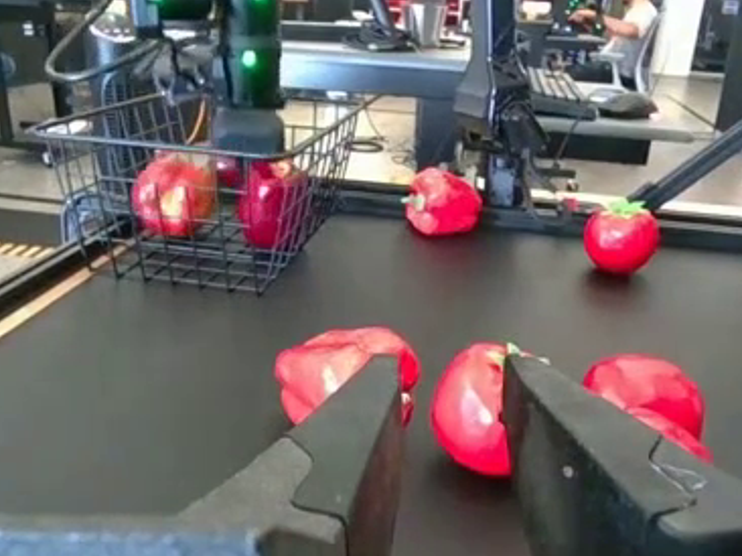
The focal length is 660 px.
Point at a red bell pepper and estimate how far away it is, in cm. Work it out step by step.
Position in the image: (444, 201)
Endpoints: (404, 201), (481, 201)
Size in pixels = 481 − 404 = 77 px
Actual size ≈ 8.2 cm
Depth = focal length × actual size ÷ size in pixels = 660 × 8.2 ÷ 77 = 70.3 cm
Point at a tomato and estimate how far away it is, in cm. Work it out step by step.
Position in the image: (621, 232)
Endpoints: (584, 238), (659, 238)
Size in pixels = 659 − 584 = 75 px
Actual size ≈ 6.9 cm
Depth = focal length × actual size ÷ size in pixels = 660 × 6.9 ÷ 75 = 60.7 cm
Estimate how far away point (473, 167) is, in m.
0.86
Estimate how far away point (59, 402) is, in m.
0.39
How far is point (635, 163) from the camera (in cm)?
102.4
